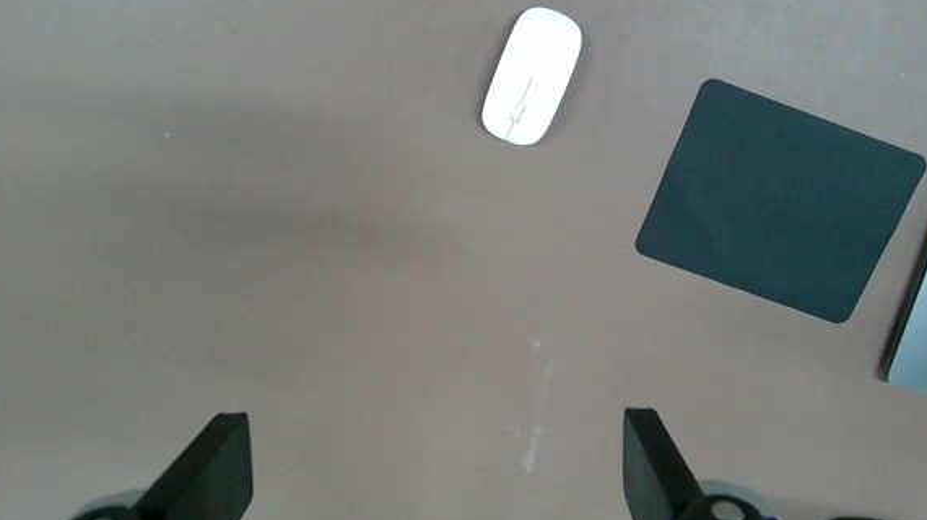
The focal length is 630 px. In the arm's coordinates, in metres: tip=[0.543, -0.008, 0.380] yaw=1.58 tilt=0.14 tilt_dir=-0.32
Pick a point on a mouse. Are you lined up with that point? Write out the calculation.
Mouse: pixel (542, 51)
Going straight down, the gripper lands at: (488, 157)
Error right in the image ≈ 0.047 m
Error up in the image ≈ 0.089 m
Image right, in the arm's axes = (cos(yaw), sin(yaw)) = (cos(1.58), sin(1.58)) = (-0.009, 1.000)
Image up, in the arm's axes = (-sin(yaw), cos(yaw)) = (-1.000, -0.009)
Move = error right × image right + error up × image up = 0.047 × (-0.009, 1.000) + 0.089 × (-1.000, -0.009) = (-0.089, 0.046) m
Goal = tip + move = (0.543, -0.008) + (-0.089, 0.046) = (0.454, 0.038) m
Distance to move = √((-0.089)² + 0.046²) = 0.100 m
Lined up (within 0.02 m)? 0.100 ≥ 0.02, so no
